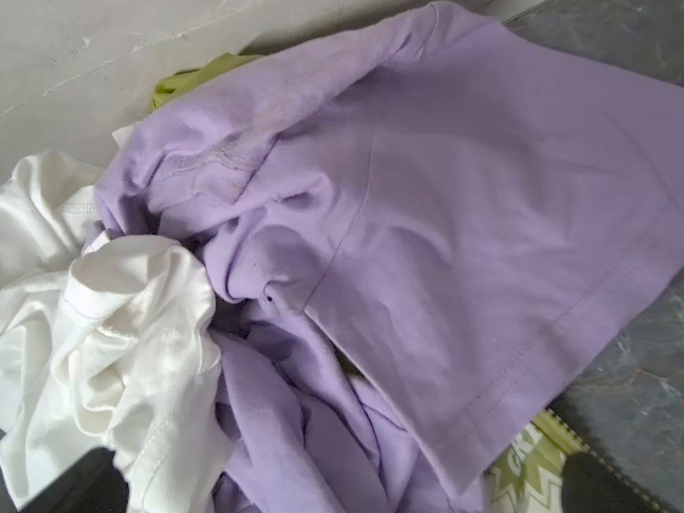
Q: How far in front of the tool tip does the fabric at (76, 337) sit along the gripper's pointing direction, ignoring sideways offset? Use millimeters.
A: 99
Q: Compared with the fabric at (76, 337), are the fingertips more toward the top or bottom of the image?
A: Bottom.
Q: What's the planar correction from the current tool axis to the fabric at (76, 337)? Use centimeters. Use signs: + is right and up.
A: (-11.9, -5.2)
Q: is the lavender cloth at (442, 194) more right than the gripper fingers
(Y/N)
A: Y.
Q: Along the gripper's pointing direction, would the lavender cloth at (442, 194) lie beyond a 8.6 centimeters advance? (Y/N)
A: Y.
